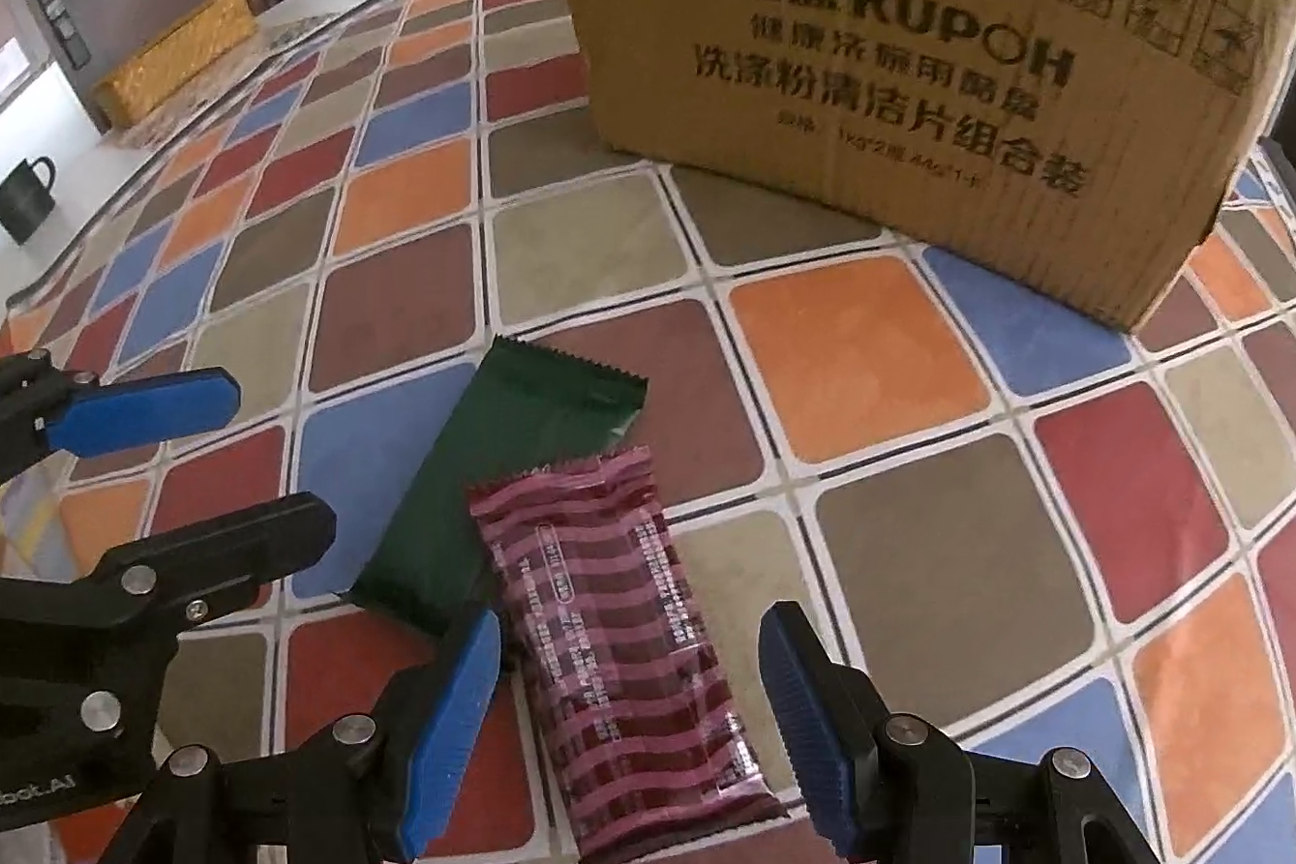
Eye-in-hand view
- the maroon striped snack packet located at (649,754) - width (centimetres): 4
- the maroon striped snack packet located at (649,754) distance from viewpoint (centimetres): 11
